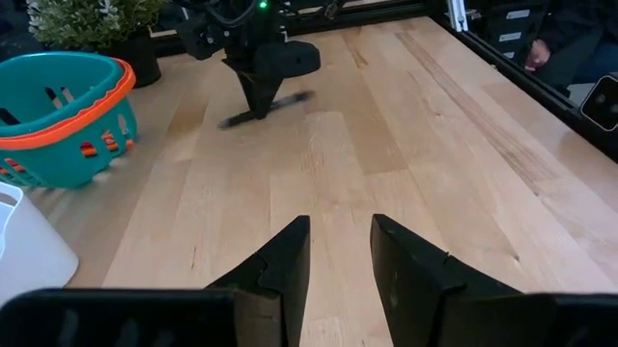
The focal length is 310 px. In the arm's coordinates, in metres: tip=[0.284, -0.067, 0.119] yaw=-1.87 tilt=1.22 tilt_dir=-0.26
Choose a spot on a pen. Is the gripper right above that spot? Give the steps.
Pen: at (291, 100)
Going straight down, the gripper lands: below the image
Offset right in the image ≈ -0.052 m
Offset up in the image ≈ 0.339 m
Image right, in the arm's axes = (cos(yaw), sin(yaw)) = (cos(-1.87), sin(-1.87)) = (-0.295, -0.956)
Image up, in the arm's axes = (-sin(yaw), cos(yaw)) = (0.956, -0.295)
Move = offset right × image right + offset up × image up = -0.052 × (-0.295, -0.956) + 0.339 × (0.956, -0.295) = (0.339, -0.050) m
Goal = tip + move = (0.284, -0.067) + (0.339, -0.050) = (0.623, -0.117) m
Distance to move = √(0.339² + (-0.050)²) = 0.343 m
Lined up (within 0.02 m)? 0.343 ≥ 0.02, so no
